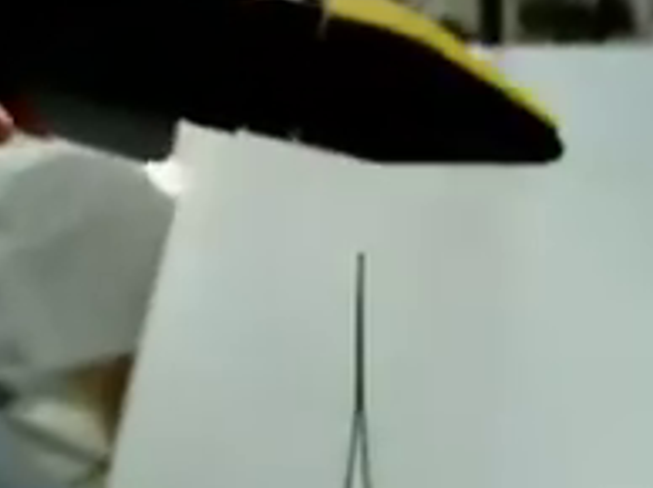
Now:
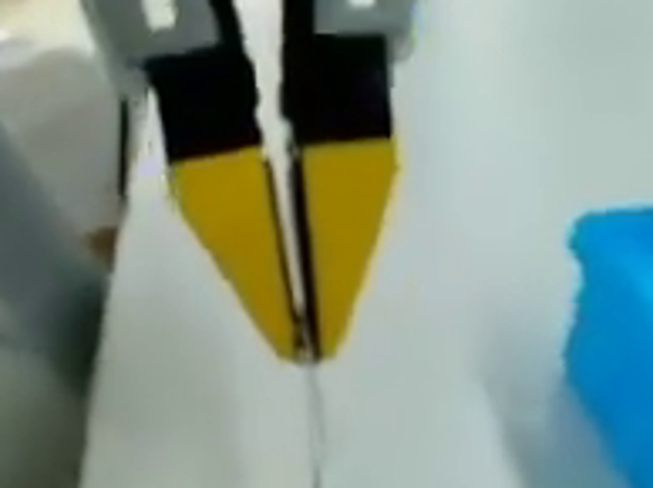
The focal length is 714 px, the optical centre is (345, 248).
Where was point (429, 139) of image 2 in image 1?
[515, 323]
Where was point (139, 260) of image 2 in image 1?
out of view
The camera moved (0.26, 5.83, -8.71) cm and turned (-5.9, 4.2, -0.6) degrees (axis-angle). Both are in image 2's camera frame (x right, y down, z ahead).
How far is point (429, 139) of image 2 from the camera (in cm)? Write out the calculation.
Same point in image 1: (515, 323)
Lens distortion: small
Without the rotation = (515, 323) rotated by (5.9, -4.2, 0.6) degrees = (459, 250)
Shift in y = 250 - 139 = 111 px
Pixels from centre = 250 - 248 = 2 px
Depth = (focal length · move down - pixels from centre · move ahead) / shift = (714 · 5.83 - 2 · (-8.71)) / 111 = (4162.62 - (-17.42)) / 111 = 4180.04 / 111 = 37.7 cm
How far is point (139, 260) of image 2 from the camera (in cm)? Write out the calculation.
Same point in image 1: out of view, so can't triangulate
Depth ≈ 28.2 cm
